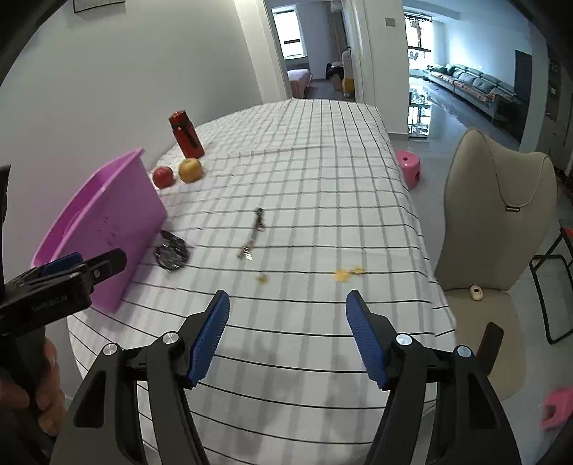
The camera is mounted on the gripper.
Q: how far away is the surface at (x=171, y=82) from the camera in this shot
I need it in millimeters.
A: Maybe 750 millimeters.
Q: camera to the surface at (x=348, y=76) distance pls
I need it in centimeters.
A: Depth: 284 centimeters.
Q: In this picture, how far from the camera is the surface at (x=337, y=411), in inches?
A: Approximately 8 inches.
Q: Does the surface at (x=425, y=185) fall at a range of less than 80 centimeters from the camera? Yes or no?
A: No
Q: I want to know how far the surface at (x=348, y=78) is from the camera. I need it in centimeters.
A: It's roughly 286 centimeters from the lens.
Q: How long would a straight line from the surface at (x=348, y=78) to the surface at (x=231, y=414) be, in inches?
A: About 165 inches apart.
